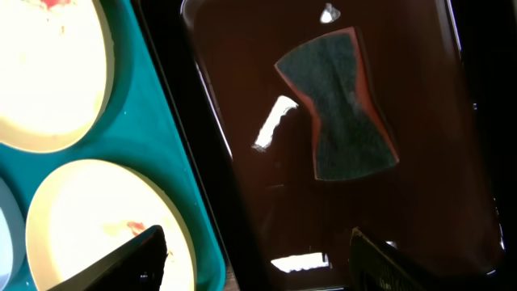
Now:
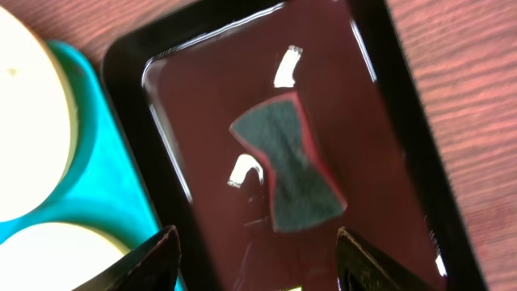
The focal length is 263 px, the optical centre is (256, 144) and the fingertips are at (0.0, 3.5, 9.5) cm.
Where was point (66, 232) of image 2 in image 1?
[106, 169]
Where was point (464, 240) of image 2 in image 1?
out of view
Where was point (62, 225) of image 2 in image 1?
[102, 163]
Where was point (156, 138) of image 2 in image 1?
[194, 78]
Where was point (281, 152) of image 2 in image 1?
[332, 94]
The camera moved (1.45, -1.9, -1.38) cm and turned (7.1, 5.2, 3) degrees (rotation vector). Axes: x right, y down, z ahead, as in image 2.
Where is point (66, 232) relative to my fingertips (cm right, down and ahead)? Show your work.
Same point in image 1: (106, 169)
Lens distortion: small
Without the rotation = (106, 169) rotated by (-7.1, -5.2, -3) degrees = (71, 214)
Disparity in y = 214 - 232 = -18 px
Pixels from centre = 214 - 144 = 70 px
Depth = (focal length * move down - pixels from centre * move ahead) / disparity = (263 * (-1.9) - 70 * (-1.38)) / (-18) = (-499.7 - (-96.6)) / (-18) = -403.1 / (-18) = 22.4 cm
Right of the camera ~ -16.4 cm
Down from the camera ~ 7.6 cm
Offset = (right, down, depth) - fingertips = (-16.4, 7.6, 22.4) - (0.0, 3.5, 9.5) = (-16.4, 4.1, 12.9) cm
Would the fingertips close on that exact spot? no
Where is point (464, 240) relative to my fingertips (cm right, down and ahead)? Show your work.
Same point in image 1: out of view, so can't triangulate
Depth by eye ~ 16.3 cm
Right of the camera ~ 13.1 cm
Down from the camera ~ 6.0 cm
Offset = (right, down, depth) - fingertips = (13.1, 6.0, 16.3) - (0.0, 3.5, 9.5) = (13.1, 2.5, 6.8) cm
Would the fingertips close on that exact spot? no
